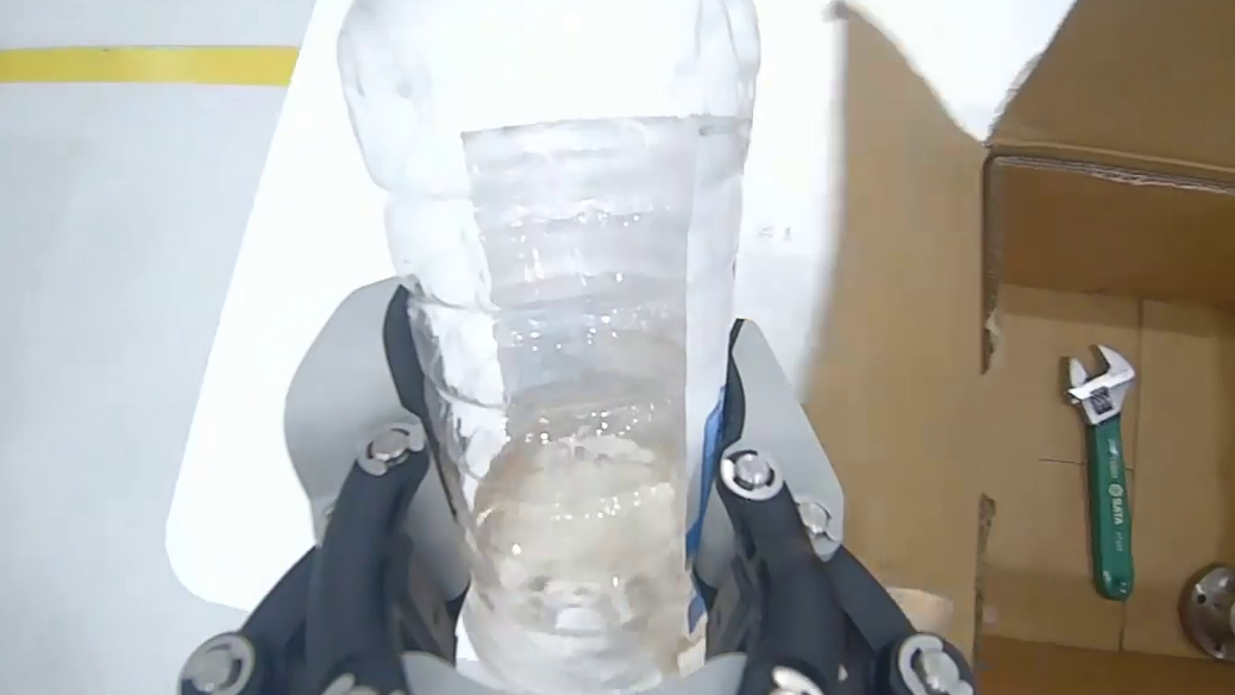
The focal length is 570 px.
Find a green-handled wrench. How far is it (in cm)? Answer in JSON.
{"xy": [1107, 471], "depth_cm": 33.7}
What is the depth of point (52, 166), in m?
1.217
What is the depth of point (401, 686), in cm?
6.0
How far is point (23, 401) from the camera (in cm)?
109.5
